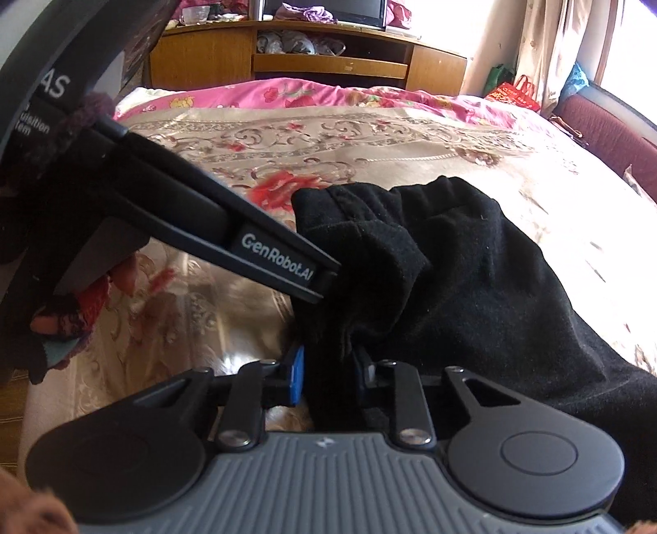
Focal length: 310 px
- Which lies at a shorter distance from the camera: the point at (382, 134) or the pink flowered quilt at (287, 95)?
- the point at (382, 134)
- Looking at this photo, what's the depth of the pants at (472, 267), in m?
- approx. 0.15 m
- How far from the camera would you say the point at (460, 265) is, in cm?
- approx. 15 cm
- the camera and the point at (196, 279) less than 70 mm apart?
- nope
